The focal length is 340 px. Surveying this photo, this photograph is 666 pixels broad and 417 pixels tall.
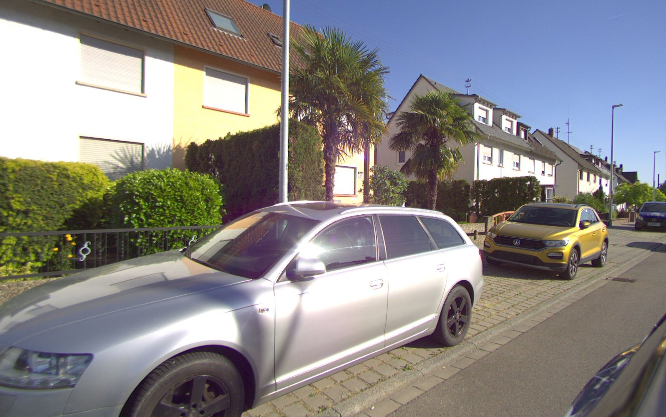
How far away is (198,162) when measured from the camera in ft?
33.1

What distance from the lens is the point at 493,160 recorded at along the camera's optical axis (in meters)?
26.0

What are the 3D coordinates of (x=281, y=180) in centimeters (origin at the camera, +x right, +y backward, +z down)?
(-85, -627, -42)

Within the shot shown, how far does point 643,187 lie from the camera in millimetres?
51510

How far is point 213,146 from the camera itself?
8957mm

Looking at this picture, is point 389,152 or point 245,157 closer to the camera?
point 245,157

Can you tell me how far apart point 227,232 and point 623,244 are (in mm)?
15672

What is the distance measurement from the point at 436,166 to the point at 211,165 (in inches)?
294

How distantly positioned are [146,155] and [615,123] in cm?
3080

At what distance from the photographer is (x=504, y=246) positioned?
24.7 ft

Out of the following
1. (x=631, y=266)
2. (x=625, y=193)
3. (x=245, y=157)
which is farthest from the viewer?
(x=625, y=193)

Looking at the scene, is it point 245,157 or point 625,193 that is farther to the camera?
point 625,193

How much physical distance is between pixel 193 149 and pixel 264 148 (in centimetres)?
423

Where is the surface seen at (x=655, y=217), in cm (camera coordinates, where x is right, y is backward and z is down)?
(2053, -2160, 78)

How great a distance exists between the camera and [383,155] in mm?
30104

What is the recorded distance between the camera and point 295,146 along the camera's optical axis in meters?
6.56

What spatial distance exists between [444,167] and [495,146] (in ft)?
54.1

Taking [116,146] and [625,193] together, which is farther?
[625,193]

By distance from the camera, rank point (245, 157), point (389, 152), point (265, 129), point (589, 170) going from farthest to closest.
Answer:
1. point (589, 170)
2. point (389, 152)
3. point (245, 157)
4. point (265, 129)

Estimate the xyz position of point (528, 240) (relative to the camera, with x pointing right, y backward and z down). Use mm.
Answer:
(4598, -7902, 789)

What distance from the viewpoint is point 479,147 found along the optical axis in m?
24.1

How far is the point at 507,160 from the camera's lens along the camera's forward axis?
90.1ft

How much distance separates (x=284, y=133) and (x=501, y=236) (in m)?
5.31
